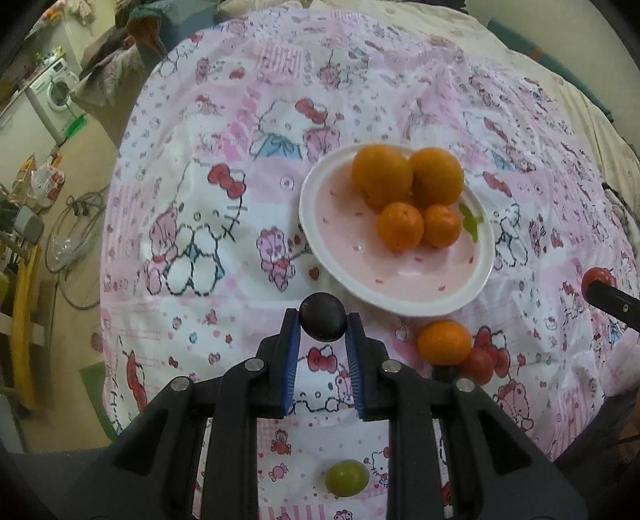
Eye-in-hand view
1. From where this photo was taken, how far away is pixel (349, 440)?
147 mm
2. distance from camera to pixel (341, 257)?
207 mm
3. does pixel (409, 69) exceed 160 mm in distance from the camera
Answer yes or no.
yes
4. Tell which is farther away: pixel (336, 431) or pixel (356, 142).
pixel (356, 142)
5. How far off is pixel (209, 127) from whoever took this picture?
245 mm
